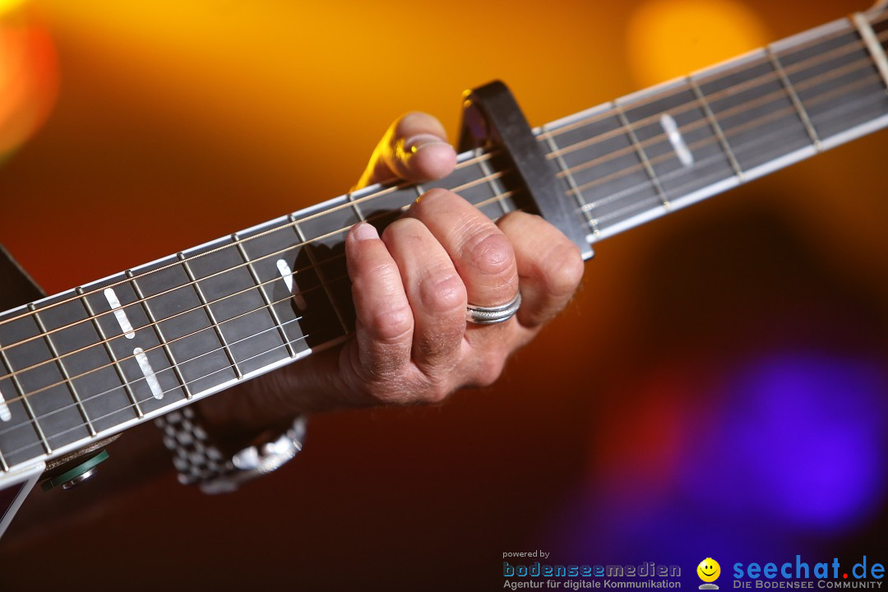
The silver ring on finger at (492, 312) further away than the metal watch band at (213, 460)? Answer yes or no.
No
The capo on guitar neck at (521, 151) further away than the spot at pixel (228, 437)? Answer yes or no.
No
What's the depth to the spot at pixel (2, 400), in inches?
9.2 in
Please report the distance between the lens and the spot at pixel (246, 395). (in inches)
14.2 in
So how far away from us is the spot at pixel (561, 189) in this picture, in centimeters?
28.0 cm
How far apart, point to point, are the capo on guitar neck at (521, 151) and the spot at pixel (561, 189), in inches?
0.8 in
